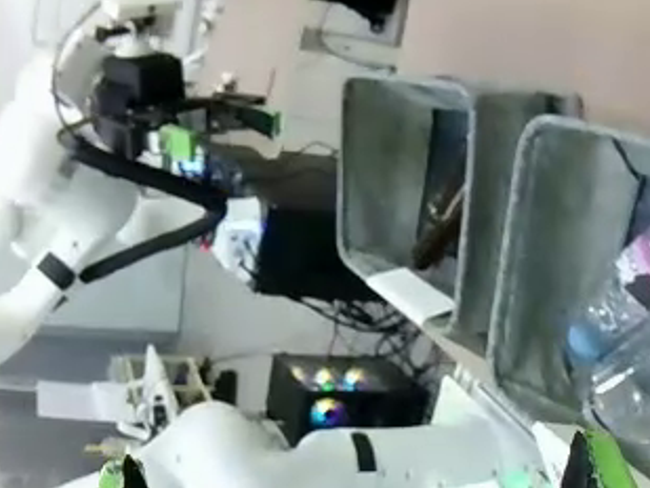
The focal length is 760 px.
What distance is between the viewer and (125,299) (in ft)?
16.911

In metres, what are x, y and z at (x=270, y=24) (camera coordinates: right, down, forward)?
(-0.145, -0.583, 1.985)

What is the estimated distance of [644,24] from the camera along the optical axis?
57.2 cm

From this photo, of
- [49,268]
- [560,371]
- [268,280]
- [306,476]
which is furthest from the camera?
[268,280]

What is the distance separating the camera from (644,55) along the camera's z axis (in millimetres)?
572

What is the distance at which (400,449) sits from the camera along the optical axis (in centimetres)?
91.9

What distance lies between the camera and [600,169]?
57.2 centimetres

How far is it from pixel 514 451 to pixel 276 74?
128.7 cm

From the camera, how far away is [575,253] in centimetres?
58.9

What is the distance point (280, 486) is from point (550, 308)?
1.296 feet

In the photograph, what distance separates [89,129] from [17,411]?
3887mm

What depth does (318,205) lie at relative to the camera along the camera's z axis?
190.1 centimetres

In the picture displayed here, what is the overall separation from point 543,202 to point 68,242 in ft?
1.577

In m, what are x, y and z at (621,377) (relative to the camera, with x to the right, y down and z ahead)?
(0.219, 0.097, 0.535)

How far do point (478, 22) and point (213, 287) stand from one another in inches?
168.39

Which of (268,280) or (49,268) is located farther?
(268,280)

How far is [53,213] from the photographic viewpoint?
2.497 ft

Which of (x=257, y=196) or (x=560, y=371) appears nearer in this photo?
(x=560, y=371)

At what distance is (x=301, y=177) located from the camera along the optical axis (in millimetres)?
2148

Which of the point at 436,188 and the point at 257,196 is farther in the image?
the point at 257,196

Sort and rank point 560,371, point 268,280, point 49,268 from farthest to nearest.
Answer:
point 268,280, point 49,268, point 560,371

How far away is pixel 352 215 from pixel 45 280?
1.180ft

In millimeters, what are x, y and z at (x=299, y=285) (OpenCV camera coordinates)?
(-62, 100, 1877)
